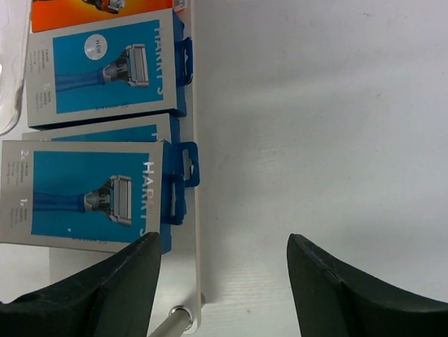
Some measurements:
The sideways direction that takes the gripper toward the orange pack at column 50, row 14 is left.
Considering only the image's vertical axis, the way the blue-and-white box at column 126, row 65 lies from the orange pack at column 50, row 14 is down.
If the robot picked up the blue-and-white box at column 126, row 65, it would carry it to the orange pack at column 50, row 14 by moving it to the left in the frame.
